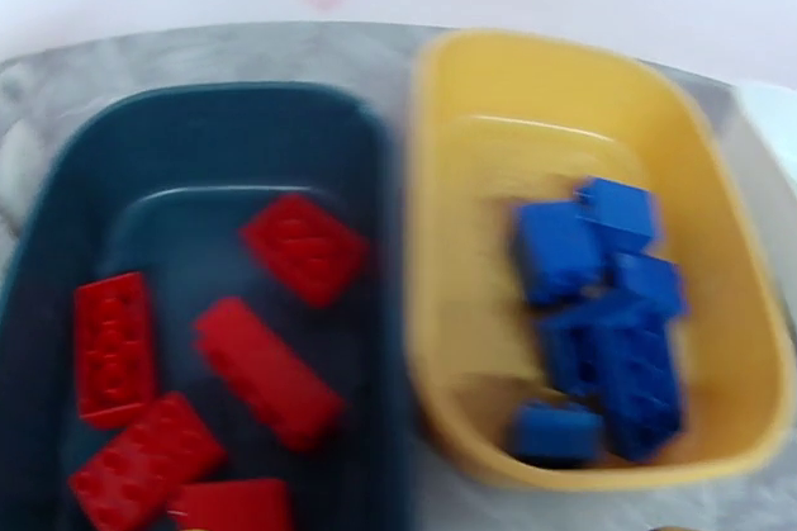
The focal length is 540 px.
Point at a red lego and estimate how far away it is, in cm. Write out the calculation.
Location: (308, 250)
Opposite edges: (278, 279), (329, 214)
Apparent span = √((329 - 278)² + (279 - 214)²) = 83 px
Actual span ≈ 3.8 cm
Distance = focal length · actual span / apparent span = 540 · 3.8 / 83 = 24.7 cm
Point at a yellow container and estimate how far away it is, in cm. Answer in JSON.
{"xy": [522, 115], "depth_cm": 31.1}
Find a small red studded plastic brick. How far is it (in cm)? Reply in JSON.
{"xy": [248, 512], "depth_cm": 16.3}
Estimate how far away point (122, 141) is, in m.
0.220
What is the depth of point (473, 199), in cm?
28.5
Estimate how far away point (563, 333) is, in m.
0.218
